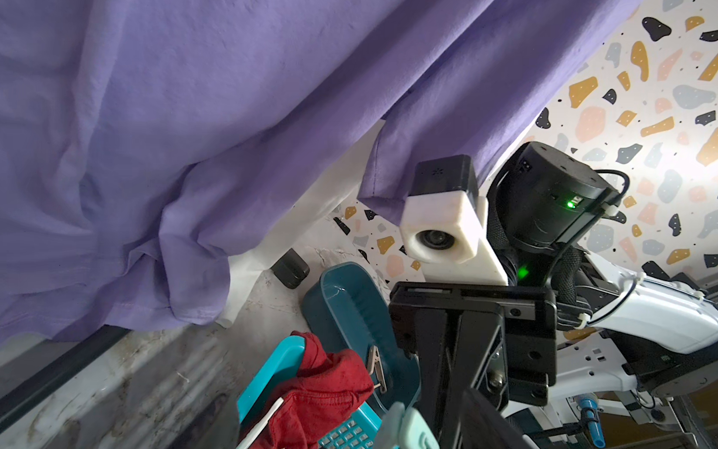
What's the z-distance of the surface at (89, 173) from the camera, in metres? Maybe 0.225 metres.
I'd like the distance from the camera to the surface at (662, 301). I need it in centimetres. It's roughly 30.7 centimetres from the lens.
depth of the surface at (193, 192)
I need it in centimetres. 28.5 centimetres, roughly.
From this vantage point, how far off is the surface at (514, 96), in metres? Its depth is about 0.199 metres.
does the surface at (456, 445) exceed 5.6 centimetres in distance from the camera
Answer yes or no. yes
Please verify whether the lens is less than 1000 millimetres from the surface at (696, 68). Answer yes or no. yes
